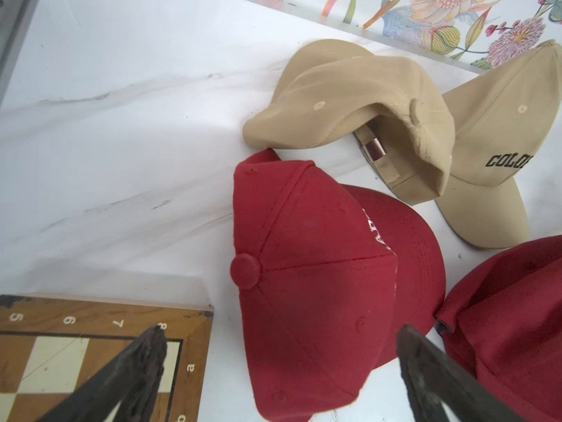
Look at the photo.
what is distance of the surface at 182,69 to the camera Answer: 23.9cm
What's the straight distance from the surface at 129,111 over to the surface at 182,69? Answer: 6.8cm
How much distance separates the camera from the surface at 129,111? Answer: 21.2cm
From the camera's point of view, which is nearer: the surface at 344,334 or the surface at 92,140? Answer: The surface at 344,334
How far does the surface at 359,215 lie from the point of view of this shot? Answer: 14.1cm
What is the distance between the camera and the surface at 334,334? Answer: 12.0cm
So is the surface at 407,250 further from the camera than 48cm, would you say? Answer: No
